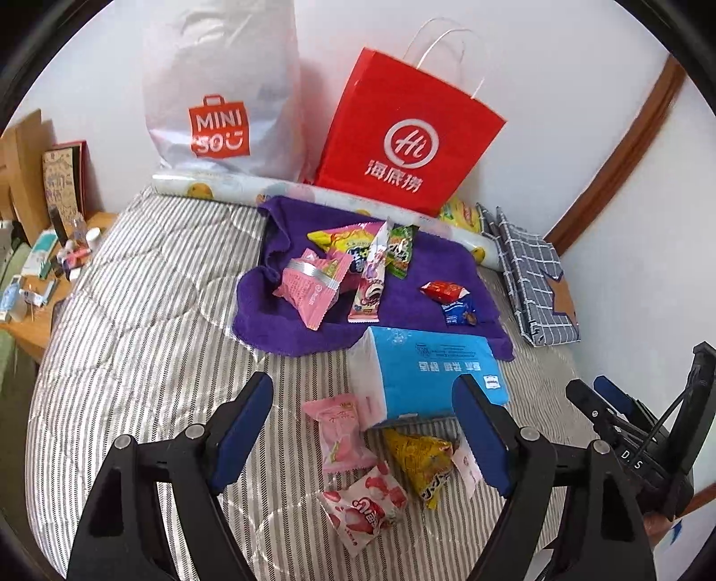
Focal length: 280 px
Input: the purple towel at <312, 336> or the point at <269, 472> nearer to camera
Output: The point at <269, 472> is in front.
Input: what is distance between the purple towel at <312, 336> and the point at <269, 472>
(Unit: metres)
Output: They're about 0.127 m apart.
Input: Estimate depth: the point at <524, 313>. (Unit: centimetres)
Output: Approximately 44.9 cm.
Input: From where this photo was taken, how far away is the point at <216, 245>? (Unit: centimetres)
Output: Its depth is about 30.1 cm.
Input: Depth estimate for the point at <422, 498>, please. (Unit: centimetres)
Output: Its depth is about 19.9 cm.
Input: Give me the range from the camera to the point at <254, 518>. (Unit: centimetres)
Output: 15.2 cm, roughly.
